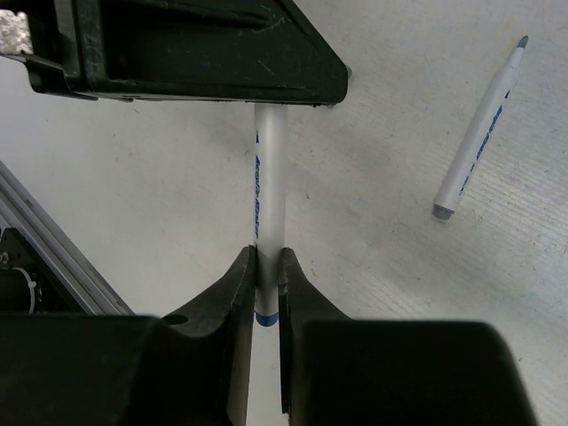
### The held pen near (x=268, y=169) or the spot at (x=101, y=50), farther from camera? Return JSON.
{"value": "held pen near (x=268, y=169)"}

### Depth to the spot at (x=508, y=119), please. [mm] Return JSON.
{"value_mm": 204}

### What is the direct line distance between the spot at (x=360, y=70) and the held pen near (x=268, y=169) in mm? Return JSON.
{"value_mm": 153}

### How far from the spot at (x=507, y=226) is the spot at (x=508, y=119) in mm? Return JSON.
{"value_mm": 64}

